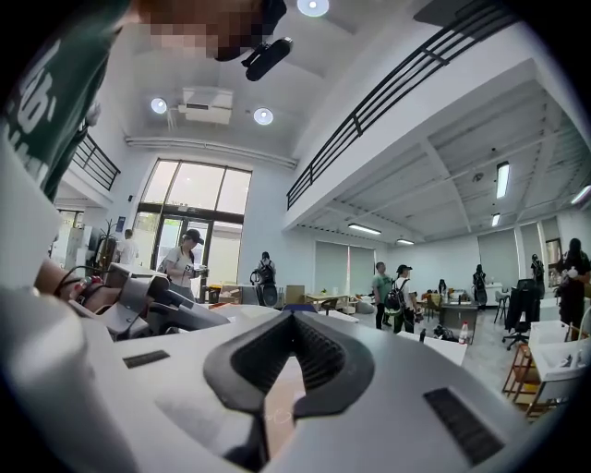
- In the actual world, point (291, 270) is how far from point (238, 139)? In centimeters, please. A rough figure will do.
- About 450 centimeters apart.
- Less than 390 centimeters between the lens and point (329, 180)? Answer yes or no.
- yes
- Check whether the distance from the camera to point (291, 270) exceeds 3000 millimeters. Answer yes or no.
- yes
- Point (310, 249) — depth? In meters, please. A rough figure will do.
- I'd estimate 4.49 meters.
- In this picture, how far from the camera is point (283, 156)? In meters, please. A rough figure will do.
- Looks like 4.14 meters.
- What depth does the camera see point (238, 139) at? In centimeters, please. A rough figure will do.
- It's roughly 366 centimeters from the lens.
